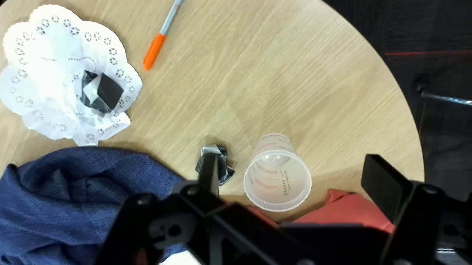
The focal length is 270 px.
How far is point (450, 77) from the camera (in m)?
1.187
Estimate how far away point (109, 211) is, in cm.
47.8
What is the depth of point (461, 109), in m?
1.235
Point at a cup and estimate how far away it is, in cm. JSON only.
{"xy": [277, 177], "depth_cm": 45.6}
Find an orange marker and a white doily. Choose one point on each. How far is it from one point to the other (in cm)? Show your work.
Orange marker: pixel (156, 45), depth ≈ 41.3 cm
White doily: pixel (58, 45), depth ≈ 41.7 cm
Offset in the image plane ≈ 15.3 cm
Depth offset = 41.7 - 41.3 = 0.4 cm
Straight-line distance = √(offset in the image plane² + depth offset²) = √(15.3² + 0.4²) = 15.3 cm
